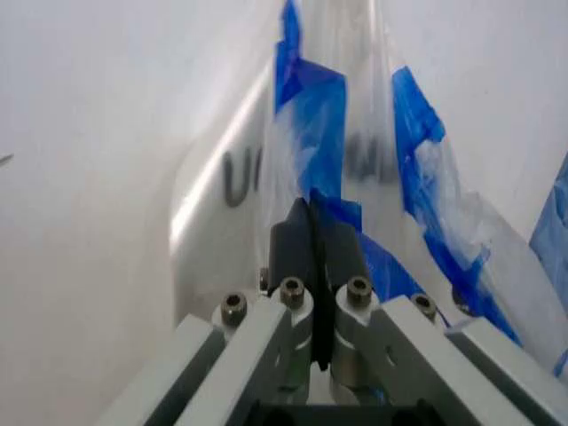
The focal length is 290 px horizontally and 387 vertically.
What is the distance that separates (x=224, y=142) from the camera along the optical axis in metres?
0.23

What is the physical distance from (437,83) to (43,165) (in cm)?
37.0

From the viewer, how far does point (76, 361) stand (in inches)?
10.12

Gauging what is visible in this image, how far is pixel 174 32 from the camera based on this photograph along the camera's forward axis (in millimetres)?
203

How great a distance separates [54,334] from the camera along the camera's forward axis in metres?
0.24

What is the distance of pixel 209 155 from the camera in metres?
0.23

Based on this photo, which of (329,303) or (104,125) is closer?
(329,303)

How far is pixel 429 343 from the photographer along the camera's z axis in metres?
0.07

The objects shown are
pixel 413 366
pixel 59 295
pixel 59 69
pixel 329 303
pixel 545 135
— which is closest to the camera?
pixel 413 366

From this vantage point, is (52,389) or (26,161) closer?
(26,161)

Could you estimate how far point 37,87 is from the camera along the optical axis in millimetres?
183

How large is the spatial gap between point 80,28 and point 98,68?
0.75 inches

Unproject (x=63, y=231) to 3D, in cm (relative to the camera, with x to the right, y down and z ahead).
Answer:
(-16.7, 0.9, 21.8)

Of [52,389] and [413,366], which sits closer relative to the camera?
[413,366]

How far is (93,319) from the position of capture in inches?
9.86

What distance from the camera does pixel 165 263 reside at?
26.0 cm

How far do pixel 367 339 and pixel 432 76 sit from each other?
11.98 inches

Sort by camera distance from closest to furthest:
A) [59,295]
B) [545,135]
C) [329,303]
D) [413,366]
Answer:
[413,366], [329,303], [59,295], [545,135]

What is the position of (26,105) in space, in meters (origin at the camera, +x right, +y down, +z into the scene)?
(-0.165, -0.053, 0.184)

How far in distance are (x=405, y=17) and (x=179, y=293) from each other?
0.937ft

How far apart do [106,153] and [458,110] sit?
377 millimetres

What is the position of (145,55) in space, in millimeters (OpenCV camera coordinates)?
(-96, -84, 201)

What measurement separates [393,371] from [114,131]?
21.6 centimetres
